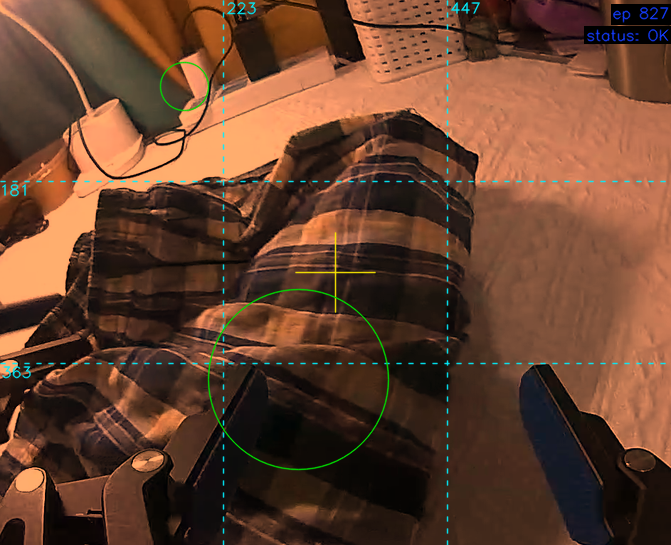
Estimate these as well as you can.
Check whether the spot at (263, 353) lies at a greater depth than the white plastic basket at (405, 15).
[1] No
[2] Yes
[1] No
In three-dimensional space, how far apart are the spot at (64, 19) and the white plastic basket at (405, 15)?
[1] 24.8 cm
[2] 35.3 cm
[2] 35.3 cm
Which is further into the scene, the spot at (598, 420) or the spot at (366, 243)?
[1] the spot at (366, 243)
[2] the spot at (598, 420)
[1] the spot at (366, 243)
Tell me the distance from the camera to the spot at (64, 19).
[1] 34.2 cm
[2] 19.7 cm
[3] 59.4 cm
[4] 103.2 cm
[1] 34.2 cm
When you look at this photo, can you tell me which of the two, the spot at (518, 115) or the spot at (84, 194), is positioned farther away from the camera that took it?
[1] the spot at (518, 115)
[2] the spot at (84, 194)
[2] the spot at (84, 194)
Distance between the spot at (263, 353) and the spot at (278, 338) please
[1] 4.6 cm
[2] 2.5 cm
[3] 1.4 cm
[3] 1.4 cm
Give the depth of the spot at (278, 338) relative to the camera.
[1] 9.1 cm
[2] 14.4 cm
[2] 14.4 cm
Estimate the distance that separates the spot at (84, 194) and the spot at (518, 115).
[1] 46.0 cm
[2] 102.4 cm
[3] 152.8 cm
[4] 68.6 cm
[1] 46.0 cm
